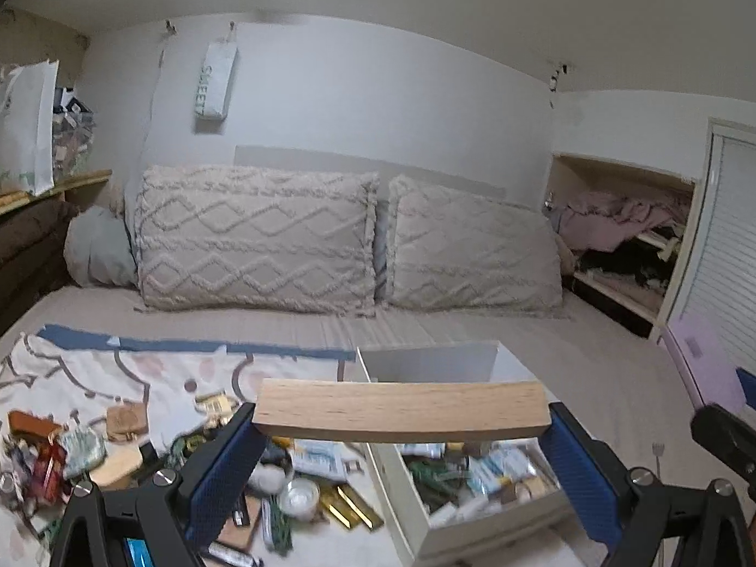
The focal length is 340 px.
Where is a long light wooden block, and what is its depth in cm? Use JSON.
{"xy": [292, 409], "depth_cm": 10.1}
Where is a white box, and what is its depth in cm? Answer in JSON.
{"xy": [425, 547], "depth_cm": 26.3}
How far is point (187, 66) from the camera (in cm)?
80.5
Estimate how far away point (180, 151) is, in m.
0.959
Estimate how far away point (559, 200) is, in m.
1.475
